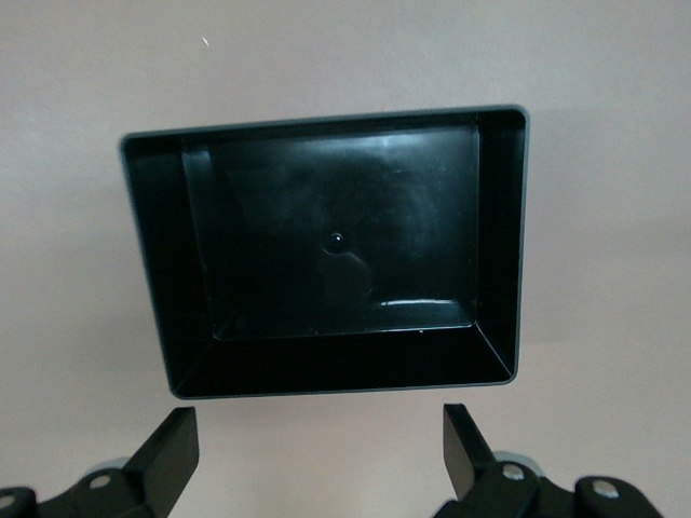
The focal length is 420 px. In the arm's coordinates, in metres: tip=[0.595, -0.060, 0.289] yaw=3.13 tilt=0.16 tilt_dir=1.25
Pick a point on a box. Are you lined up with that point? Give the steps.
Box: pixel (337, 254)
Where the gripper would land: (348, 243)
Offset right in the picture ≈ -0.012 m
Offset up in the picture ≈ -0.011 m
Picture right, in the arm's axes = (cos(yaw), sin(yaw)) = (cos(3.13), sin(3.13)) = (-1.000, 0.012)
Picture up, in the arm's axes = (-sin(yaw), cos(yaw)) = (-0.012, -1.000)
Move = offset right × picture right + offset up × picture up = -0.012 × (-1.000, 0.012) + (-0.011) × (-0.012, -1.000) = (0.012, 0.011) m
Target = tip + move = (0.595, -0.060) + (0.012, 0.011) = (0.607, -0.049) m
Length of the move = √(0.012² + 0.011²) = 0.016 m
Lined up (within 0.02 m)? 0.016 < 0.02, so yes
